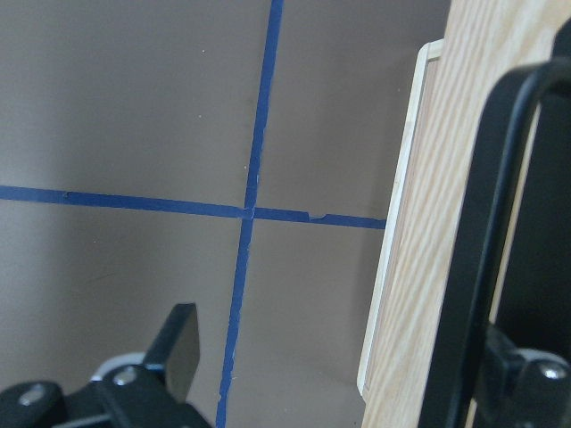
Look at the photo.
Question: The point at (x=53, y=353) and the point at (x=19, y=87): which is further from the camera? Reply in plain English.
Answer: Looks like the point at (x=53, y=353).

Question: Now determine: the point at (x=332, y=176) or the point at (x=509, y=209), which is farther from the camera? Reply in plain English.
Answer: Farther: the point at (x=332, y=176)

Question: which one closer to camera, the point at (x=71, y=34) or the point at (x=408, y=51)? Reply in plain English.
Answer: The point at (x=71, y=34), by the look of it.

